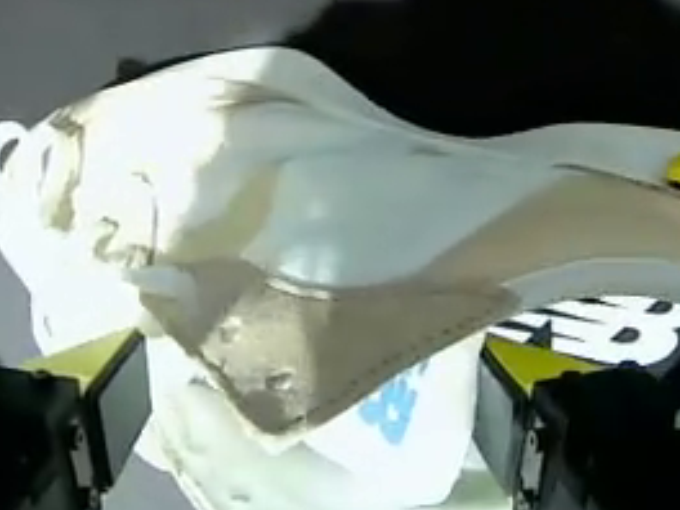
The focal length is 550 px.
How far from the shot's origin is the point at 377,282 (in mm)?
92

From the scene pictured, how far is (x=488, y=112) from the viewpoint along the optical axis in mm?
160

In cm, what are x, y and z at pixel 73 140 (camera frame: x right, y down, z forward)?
(-8.0, -3.1, 14.7)

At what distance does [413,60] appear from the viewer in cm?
16.1

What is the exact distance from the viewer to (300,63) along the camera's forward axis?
16.6 centimetres

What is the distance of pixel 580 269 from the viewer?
0.08 metres

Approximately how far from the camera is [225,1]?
174 mm

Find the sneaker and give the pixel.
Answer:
[274,171]

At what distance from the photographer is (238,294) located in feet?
0.32

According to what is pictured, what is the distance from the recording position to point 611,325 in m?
0.13

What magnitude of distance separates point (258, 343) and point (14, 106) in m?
0.22

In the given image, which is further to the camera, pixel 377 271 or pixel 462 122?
pixel 462 122

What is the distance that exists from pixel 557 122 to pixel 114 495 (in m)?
0.37

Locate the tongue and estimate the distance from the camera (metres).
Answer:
(336, 325), 0.089 metres

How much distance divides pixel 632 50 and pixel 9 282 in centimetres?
33.3

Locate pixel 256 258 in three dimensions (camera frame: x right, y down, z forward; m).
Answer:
(-0.016, 0.001, 0.105)

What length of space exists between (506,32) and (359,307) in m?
0.11
